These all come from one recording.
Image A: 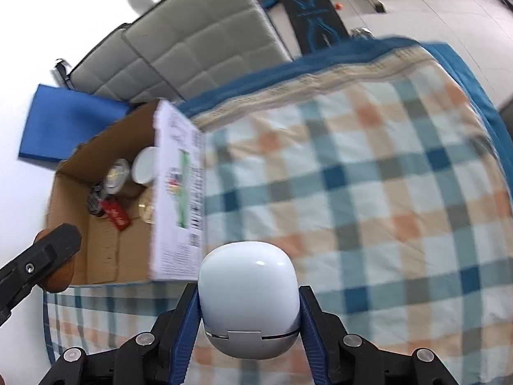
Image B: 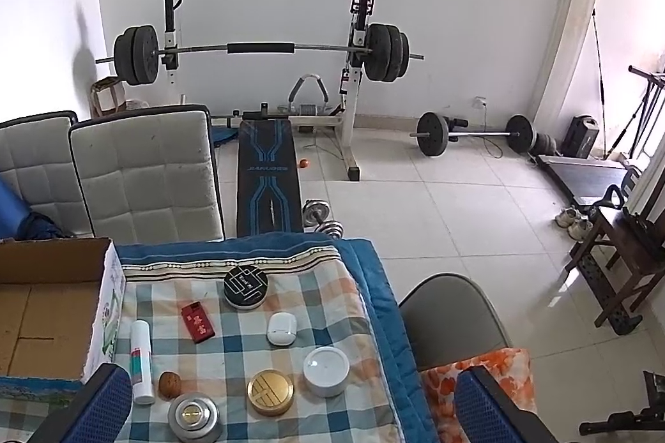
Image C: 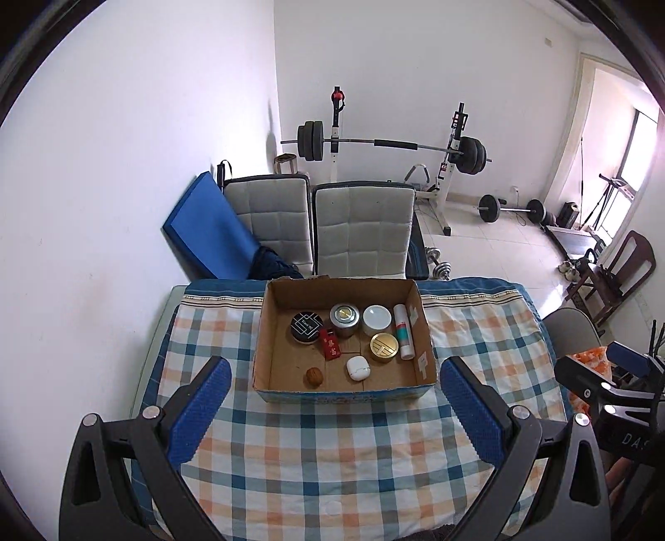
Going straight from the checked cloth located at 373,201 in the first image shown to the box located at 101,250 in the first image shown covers 48.8 cm.
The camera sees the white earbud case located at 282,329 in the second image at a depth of 60.4 cm.
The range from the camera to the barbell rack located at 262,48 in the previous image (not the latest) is 175.0 cm.
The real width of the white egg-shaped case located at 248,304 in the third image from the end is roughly 4.3 cm.
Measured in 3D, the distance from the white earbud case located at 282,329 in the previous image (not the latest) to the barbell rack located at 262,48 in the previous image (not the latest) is 162.0 cm.
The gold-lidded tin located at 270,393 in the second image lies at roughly 52.2 cm from the camera.
